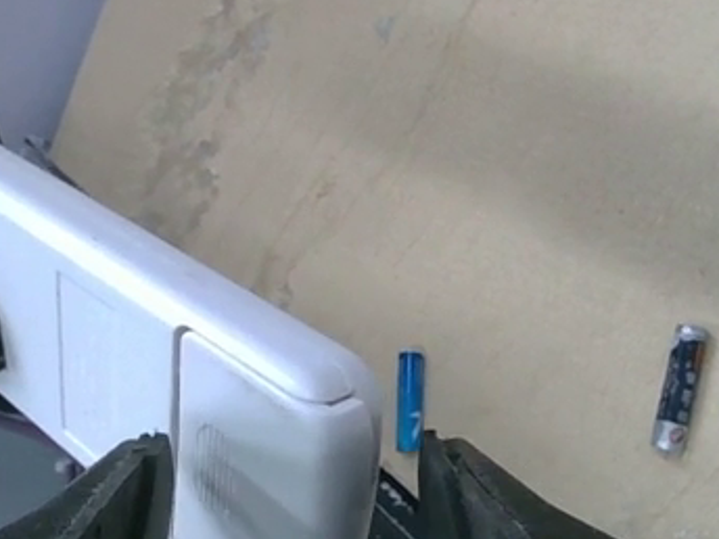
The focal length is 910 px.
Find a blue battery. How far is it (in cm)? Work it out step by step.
Location: (410, 377)
Endpoints: (409, 349), (409, 452)
Span in the image = 452 - 349 = 103 px
Physical span ≈ 4.3 cm
Distance from the camera = focal length × physical span / span in the image = 910 × 4.3 / 103 = 38.0 cm
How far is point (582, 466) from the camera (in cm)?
32.7
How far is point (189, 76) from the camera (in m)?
0.593
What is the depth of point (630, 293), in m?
0.325
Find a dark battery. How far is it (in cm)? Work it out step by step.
Location: (686, 356)
Endpoints: (666, 454), (694, 326)
Span in the image = √((694 - 666)² + (454 - 326)²) = 131 px
Physical span ≈ 4.3 cm
Distance from the camera = focal length × physical span / span in the image = 910 × 4.3 / 131 = 29.9 cm
